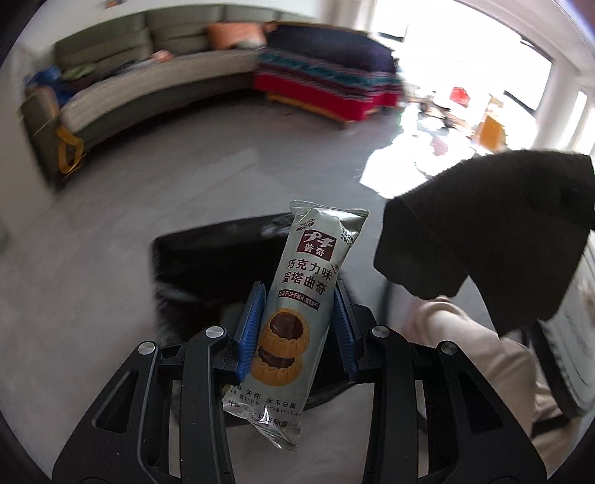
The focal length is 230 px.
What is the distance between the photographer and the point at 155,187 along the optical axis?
2.519 ft

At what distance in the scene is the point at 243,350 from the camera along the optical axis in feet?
0.23

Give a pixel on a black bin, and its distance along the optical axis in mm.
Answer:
(208, 268), 423 mm

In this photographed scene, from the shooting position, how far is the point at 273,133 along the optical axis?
1.14 meters

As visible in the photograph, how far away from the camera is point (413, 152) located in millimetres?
1317

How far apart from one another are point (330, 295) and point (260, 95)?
1892mm

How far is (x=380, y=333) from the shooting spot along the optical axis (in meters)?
0.07

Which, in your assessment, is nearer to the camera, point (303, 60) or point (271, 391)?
point (271, 391)

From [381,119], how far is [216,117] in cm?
128.1

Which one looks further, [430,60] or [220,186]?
[430,60]

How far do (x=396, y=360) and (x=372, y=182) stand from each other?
997 millimetres

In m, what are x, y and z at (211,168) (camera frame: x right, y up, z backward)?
(-0.367, 0.286, -0.880)

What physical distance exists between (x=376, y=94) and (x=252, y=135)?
36.65 inches

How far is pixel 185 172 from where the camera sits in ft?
2.78

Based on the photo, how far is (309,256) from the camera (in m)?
0.10

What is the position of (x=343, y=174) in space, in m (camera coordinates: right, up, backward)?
(0.193, 0.276, -0.969)

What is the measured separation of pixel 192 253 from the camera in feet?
1.28

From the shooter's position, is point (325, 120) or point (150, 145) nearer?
point (150, 145)
